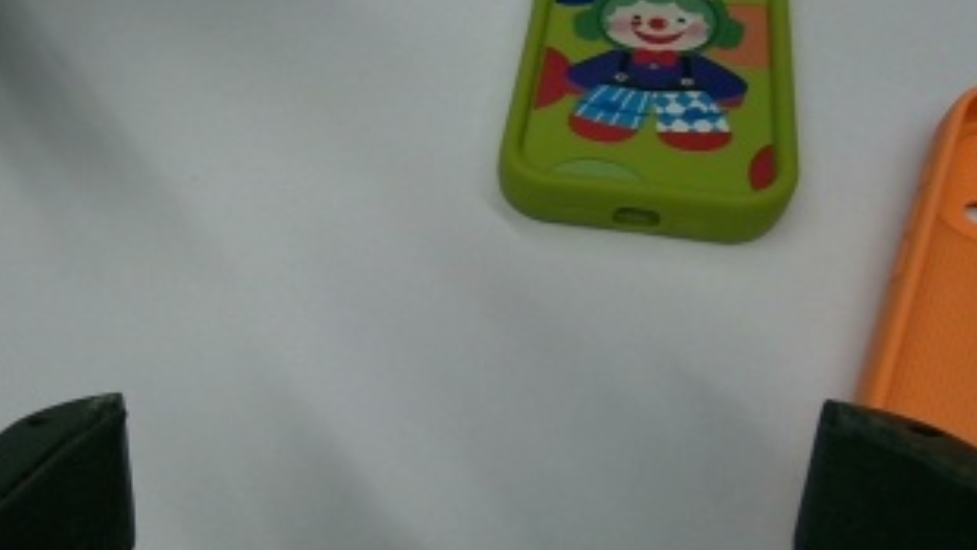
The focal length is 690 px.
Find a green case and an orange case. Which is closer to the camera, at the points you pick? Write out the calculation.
Green case: at (651, 136), depth ≈ 18.1 cm
Orange case: at (962, 372), depth ≈ 15.0 cm
Compare the depths: 15.0 < 18.1
Closer to the camera: orange case
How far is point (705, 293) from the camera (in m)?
0.17
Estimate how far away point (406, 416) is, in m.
0.16
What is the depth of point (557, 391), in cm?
16.0
